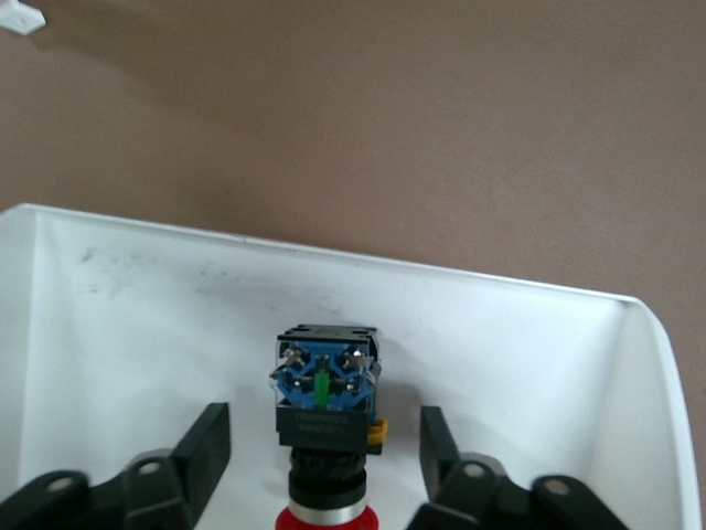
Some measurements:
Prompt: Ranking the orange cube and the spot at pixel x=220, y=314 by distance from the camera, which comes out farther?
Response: I can't spot any orange cube.

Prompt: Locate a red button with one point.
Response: x=327, y=396

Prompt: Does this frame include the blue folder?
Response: no

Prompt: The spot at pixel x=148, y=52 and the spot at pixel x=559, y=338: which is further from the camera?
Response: the spot at pixel x=148, y=52

